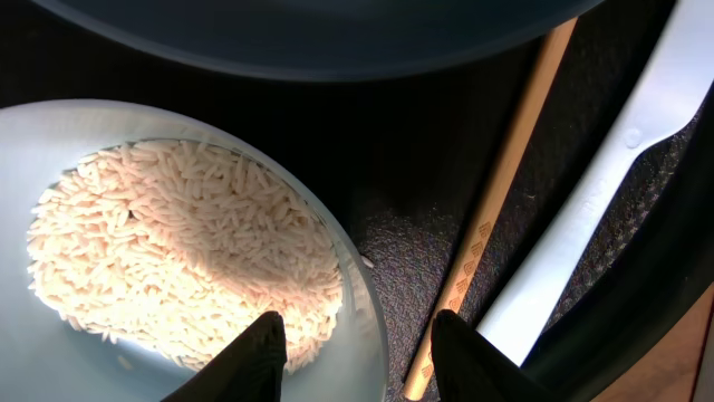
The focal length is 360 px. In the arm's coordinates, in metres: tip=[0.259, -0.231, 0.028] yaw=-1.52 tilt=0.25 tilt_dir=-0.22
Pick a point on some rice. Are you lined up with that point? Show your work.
Rice: pixel (180, 246)
Where the gripper would land: (352, 294)
Offset right in the picture ~ -0.053 m
Offset up in the picture ~ 0.016 m
Picture right, in the arm's axes = (cos(yaw), sin(yaw)) = (cos(-1.52), sin(-1.52)) = (0.051, -0.999)
Picture up, in the arm's axes = (-sin(yaw), cos(yaw)) = (0.999, 0.051)
Move = offset right * picture right + offset up * picture up = -0.053 * (0.051, -0.999) + 0.016 * (0.999, 0.051) = (0.013, 0.054) m
Target = tip + move = (0.259, -0.231) + (0.013, 0.054) = (0.272, -0.177) m
Length of the move = sqrt(0.013**2 + 0.054**2) = 0.056 m
Lined up (within 0.02 m)? 0.056 >= 0.02, so no
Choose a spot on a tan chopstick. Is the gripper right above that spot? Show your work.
Tan chopstick: pixel (476, 236)
Where the gripper would land: (352, 294)
Offset right in the picture ~ 0.042 m
Offset up in the picture ~ 0.016 m
Picture right, in the arm's axes = (cos(yaw), sin(yaw)) = (cos(-1.52), sin(-1.52)) = (0.051, -0.999)
Picture up, in the arm's axes = (-sin(yaw), cos(yaw)) = (0.999, 0.051)
Move = offset right * picture right + offset up * picture up = 0.042 * (0.051, -0.999) + 0.016 * (0.999, 0.051) = (0.018, -0.041) m
Target = tip + move = (0.259, -0.231) + (0.018, -0.041) = (0.277, -0.272) m
Length of the move = sqrt(0.018**2 + (-0.041)**2) = 0.045 m
Lined up (within 0.02 m)? 0.045 >= 0.02, so no
